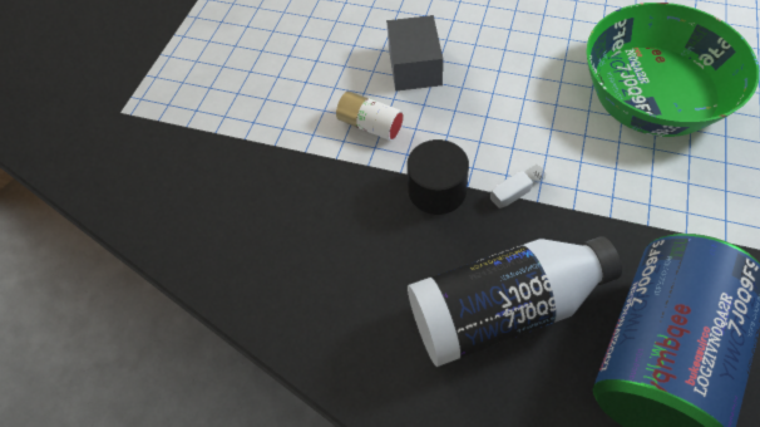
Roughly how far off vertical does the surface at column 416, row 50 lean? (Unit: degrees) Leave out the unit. 90
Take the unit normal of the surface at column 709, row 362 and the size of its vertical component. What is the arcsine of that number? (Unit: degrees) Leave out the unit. 78
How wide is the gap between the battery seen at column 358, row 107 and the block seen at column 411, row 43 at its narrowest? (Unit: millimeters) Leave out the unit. 30
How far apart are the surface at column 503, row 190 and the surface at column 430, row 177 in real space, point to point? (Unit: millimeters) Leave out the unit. 59
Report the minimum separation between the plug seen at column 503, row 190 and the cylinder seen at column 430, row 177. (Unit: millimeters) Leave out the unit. 18
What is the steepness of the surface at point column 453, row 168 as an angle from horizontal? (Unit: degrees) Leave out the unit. 0
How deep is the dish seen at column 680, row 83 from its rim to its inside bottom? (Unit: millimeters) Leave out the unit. 36
